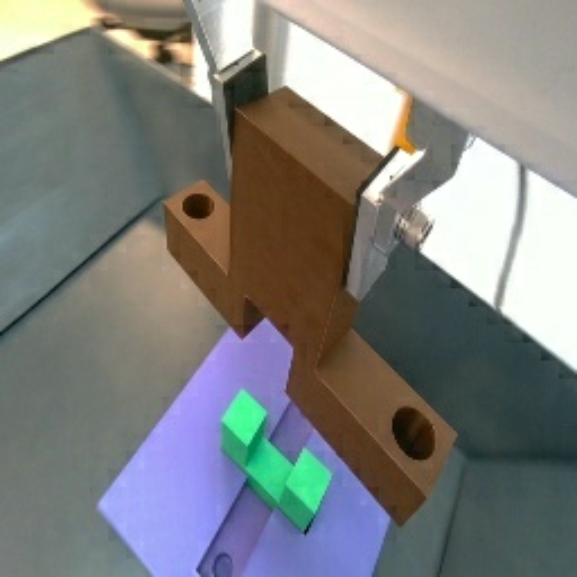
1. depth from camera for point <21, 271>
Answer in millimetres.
It's about 445 mm away.
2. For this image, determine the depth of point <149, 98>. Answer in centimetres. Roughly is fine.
I'd estimate 53 cm.
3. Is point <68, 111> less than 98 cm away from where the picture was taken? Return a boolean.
true
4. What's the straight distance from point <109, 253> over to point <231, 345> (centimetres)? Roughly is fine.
I'd say 24 cm.
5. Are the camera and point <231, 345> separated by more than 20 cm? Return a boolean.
true
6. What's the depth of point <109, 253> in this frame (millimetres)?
Depth: 514 mm.
